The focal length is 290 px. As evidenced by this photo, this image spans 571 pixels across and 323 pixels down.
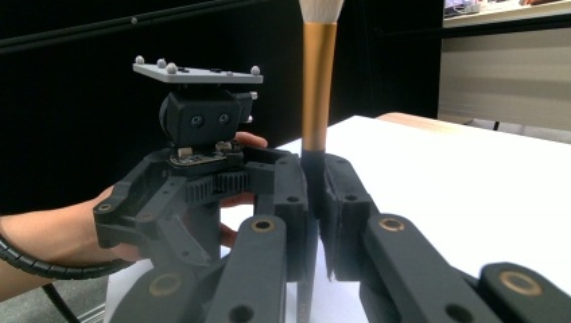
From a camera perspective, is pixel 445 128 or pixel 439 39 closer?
pixel 445 128

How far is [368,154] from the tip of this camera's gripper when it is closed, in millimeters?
373

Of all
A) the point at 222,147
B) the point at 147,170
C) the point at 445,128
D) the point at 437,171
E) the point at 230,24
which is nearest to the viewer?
the point at 147,170

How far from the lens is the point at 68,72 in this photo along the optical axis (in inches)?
39.58

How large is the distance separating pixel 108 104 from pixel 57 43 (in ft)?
0.780

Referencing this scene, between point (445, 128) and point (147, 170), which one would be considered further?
point (445, 128)

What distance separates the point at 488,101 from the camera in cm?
145.5

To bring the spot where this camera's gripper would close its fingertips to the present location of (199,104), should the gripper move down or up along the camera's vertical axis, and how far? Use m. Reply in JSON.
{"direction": "up", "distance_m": 0.042}

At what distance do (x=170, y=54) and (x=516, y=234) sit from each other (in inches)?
47.34

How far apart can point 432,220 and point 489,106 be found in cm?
149.1

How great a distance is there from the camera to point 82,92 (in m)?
1.042

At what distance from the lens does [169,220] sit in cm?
13.2

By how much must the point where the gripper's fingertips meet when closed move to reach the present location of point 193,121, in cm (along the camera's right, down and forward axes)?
(-6.7, -3.1, 7.4)

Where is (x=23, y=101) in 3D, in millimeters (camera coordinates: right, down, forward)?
(-879, -199, 978)

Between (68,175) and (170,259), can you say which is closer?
(170,259)

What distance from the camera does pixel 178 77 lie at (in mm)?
179

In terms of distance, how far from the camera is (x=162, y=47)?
3.684ft

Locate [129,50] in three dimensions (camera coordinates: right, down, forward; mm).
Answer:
(-571, -407, 1072)

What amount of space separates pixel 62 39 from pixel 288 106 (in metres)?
0.923

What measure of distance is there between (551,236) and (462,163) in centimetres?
14.6

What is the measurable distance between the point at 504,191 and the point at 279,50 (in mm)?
1217

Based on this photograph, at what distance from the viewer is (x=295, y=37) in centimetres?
138.9

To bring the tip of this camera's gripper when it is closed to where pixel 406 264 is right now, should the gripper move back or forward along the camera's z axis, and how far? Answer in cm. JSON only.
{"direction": "back", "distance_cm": 5.8}

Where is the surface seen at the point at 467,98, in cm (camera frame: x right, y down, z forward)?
(96.9, -32.7, 154.0)

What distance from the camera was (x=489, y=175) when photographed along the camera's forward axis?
0.344m

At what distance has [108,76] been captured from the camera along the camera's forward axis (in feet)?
3.487

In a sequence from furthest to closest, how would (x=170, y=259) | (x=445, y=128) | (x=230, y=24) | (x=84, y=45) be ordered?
(x=230, y=24) → (x=84, y=45) → (x=445, y=128) → (x=170, y=259)
